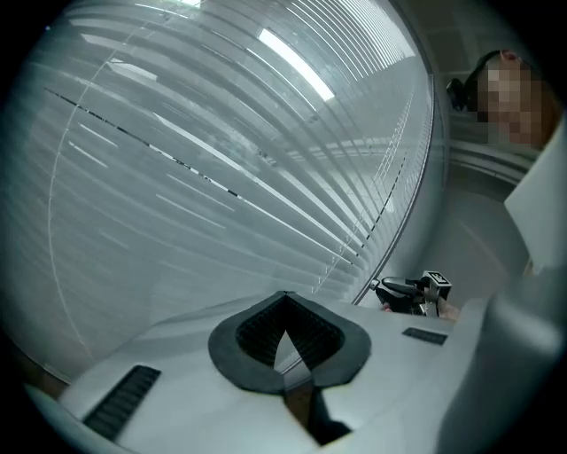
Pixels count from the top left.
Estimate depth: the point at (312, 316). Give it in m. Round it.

around 0.07 m

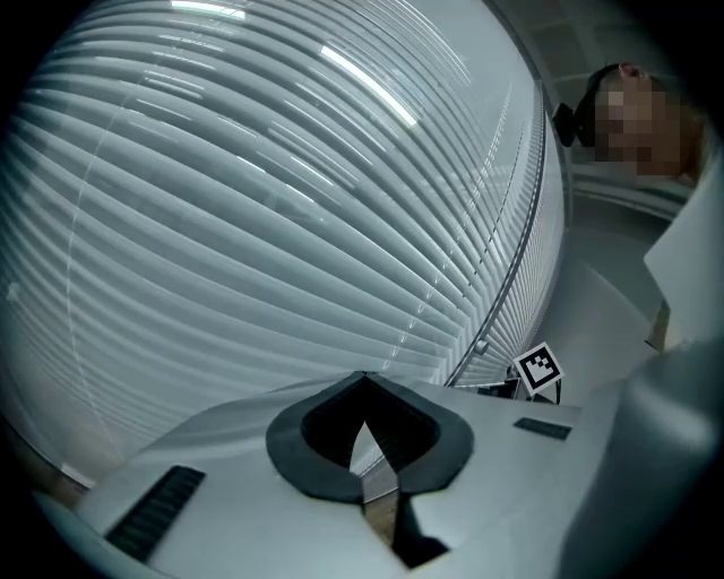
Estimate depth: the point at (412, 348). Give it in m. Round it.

around 0.24 m

